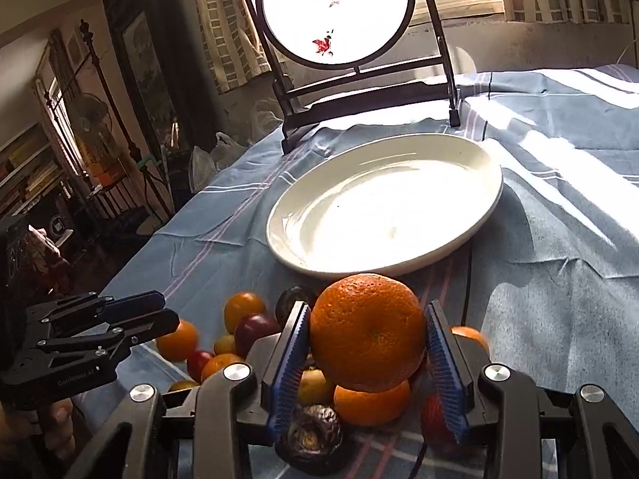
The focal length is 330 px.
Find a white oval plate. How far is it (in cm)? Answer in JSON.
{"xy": [388, 206], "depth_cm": 36.3}
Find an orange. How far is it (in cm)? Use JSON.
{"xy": [367, 325], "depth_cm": 10.7}
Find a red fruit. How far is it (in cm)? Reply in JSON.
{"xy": [252, 327], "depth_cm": 23.3}
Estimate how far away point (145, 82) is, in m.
1.448
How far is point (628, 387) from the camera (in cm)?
13.5
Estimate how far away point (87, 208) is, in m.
2.688
